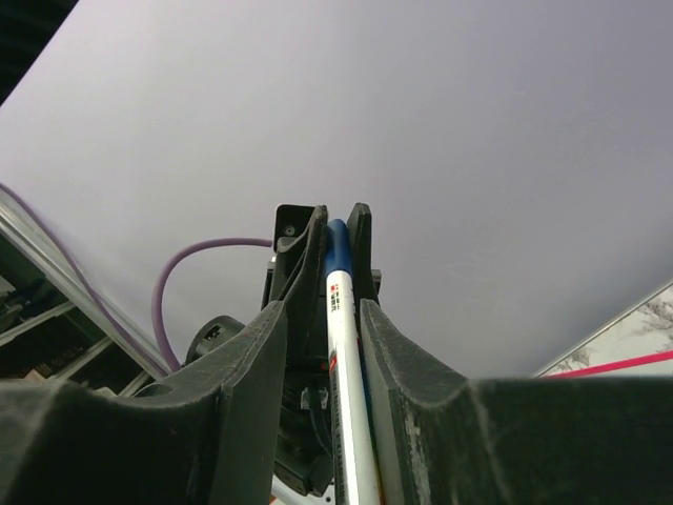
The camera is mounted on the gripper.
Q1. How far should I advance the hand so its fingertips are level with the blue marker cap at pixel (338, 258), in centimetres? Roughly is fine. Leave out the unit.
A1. 3

